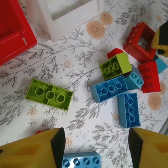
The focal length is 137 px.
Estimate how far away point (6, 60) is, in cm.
18.1
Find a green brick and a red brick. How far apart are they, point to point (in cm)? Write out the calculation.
Green brick: at (49, 94), depth ~ 20.7 cm
Red brick: at (149, 77), depth ~ 27.7 cm
Gap in the image plane ~ 18.4 cm
Depth gap = 27.7 - 20.7 = 7.0 cm
Distance = sqrt(gap in the image plane**2 + depth gap**2) = sqrt(18.4**2 + 7.0**2) = 19.7 cm
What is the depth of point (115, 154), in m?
0.25
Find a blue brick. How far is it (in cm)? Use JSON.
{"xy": [81, 161], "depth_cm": 20.6}
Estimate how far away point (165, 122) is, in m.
0.31
